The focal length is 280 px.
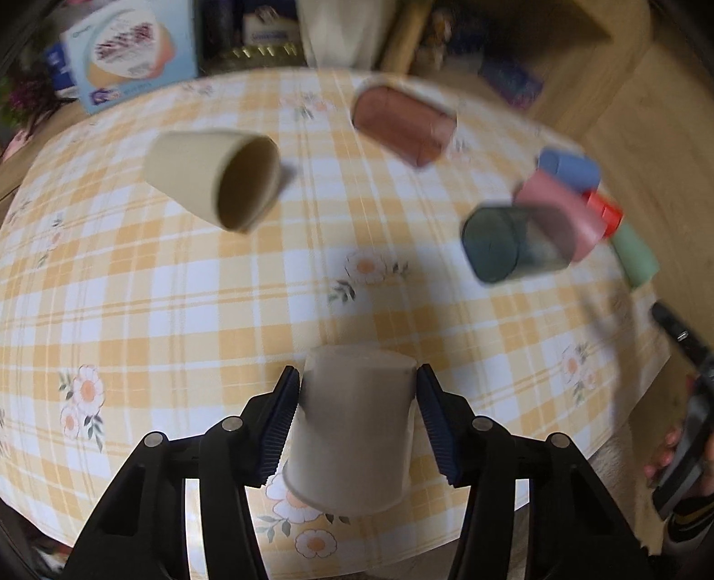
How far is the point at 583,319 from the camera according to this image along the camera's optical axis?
9.50 inches

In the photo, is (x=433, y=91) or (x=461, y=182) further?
(x=433, y=91)

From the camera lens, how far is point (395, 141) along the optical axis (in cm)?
24.7

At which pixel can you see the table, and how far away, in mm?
[176,314], 164 mm

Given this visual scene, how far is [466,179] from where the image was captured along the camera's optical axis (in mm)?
282

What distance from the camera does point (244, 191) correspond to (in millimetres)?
198

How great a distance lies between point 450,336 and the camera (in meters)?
0.198

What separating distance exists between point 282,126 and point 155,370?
26.4 cm

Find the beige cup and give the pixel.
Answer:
[354, 427]

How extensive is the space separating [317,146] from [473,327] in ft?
0.733

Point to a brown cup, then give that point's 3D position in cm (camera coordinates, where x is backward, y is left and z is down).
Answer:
(402,125), at (-22.7, -4.3, -15.4)

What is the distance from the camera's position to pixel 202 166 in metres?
0.142

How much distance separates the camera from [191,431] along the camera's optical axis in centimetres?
13.6

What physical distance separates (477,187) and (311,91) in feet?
0.827

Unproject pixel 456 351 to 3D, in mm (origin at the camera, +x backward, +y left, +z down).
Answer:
(-194, -74, 45)

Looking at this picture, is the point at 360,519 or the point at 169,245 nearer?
the point at 360,519

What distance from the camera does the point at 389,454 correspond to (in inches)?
3.71

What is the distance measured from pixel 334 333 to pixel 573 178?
1.408 ft

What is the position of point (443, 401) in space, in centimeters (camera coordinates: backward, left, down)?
(-8.2, -2.8, 3.6)

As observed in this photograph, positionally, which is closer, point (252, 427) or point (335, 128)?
point (252, 427)
